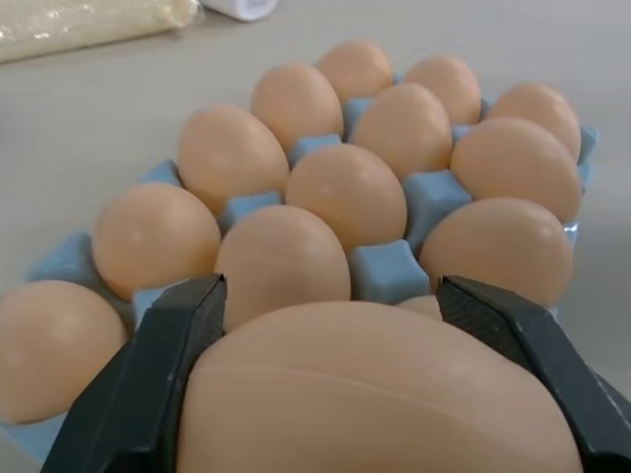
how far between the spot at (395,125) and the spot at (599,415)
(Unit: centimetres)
15.5 cm

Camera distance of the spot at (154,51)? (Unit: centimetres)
36.7 cm

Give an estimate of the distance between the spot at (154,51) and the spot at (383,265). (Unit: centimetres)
28.5 cm

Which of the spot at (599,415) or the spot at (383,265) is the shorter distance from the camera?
The spot at (599,415)

